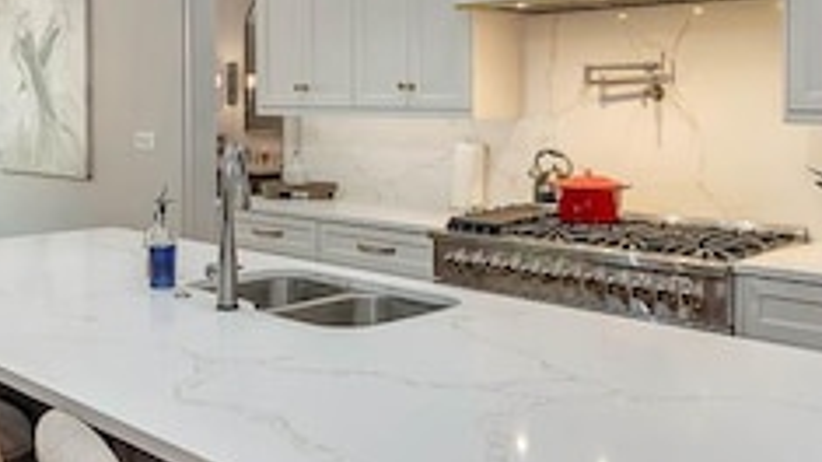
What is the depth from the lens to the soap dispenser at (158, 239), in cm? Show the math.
Edge pixels: (160, 191), (164, 290)
Real span across the line of sight ≈ 24.8 cm
Span in pixels = √((164 - 160)² + (290 - 191)²) = 99 px
Focal length ≈ 1030 px
Distance from the camera = focal length × real span / span in pixels = 1030 × 24.8 / 99 = 258.0 cm
